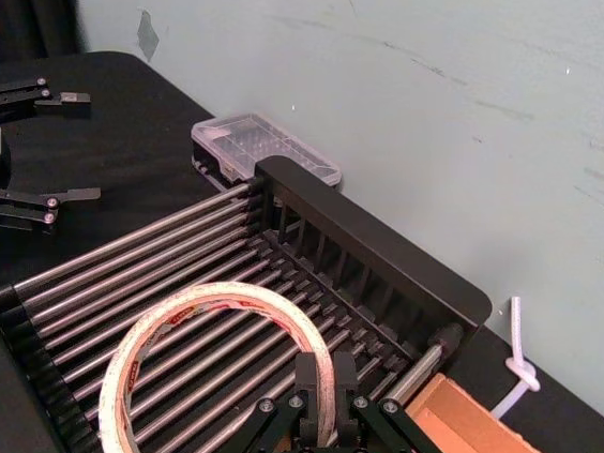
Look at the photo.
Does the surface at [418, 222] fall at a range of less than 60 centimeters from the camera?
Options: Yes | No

Yes

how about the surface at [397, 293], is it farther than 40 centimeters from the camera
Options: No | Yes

No

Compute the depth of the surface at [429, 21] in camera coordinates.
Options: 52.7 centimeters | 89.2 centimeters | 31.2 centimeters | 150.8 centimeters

31.2 centimeters

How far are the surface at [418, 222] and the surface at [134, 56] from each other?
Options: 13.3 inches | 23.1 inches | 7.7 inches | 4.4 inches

23.1 inches

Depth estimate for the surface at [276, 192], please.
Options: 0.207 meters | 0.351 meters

0.351 meters

